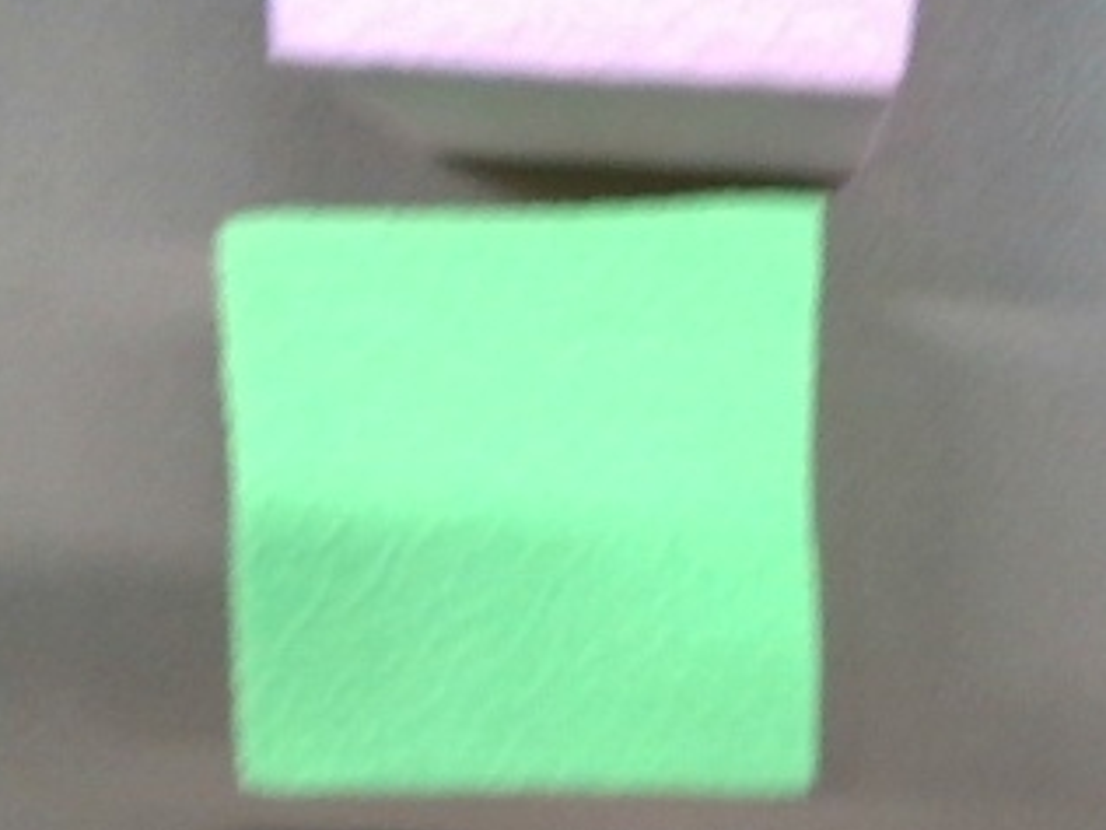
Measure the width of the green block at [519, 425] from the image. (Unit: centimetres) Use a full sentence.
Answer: The true width of the green block at [519, 425] is 5.9 cm.
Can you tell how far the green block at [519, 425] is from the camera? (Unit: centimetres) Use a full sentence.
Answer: The green block at [519, 425] sits 13.5 cm from the camera.
